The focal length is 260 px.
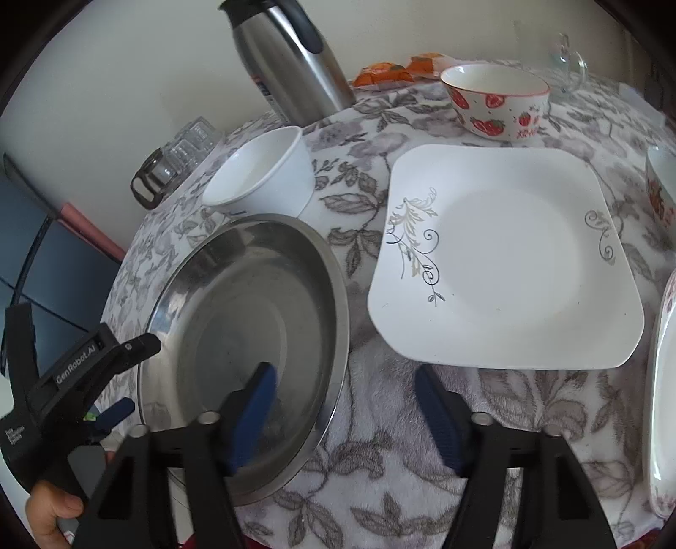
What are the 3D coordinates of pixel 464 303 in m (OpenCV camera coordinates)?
(0.072, 0.003, 0.141)

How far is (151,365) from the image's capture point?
20.9 cm

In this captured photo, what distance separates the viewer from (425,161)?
0.173 metres

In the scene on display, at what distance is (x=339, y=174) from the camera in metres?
0.248

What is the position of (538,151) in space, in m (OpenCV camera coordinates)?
(0.153, -0.114, 0.135)

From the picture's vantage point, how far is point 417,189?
0.173 metres

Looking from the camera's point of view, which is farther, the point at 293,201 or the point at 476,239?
the point at 293,201

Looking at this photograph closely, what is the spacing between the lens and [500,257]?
0.142 metres

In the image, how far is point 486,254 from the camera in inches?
5.79

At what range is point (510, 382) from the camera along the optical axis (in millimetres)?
115

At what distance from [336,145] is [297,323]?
0.225m

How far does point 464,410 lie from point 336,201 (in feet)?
0.668

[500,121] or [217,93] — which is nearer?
[500,121]

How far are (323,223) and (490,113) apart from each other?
18.5cm

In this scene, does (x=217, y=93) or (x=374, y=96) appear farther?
(x=217, y=93)

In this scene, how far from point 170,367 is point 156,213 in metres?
0.475

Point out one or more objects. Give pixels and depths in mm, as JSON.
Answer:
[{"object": "square white plate", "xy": [507, 262], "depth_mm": 139}]

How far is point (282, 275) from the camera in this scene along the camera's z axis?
8.41 inches
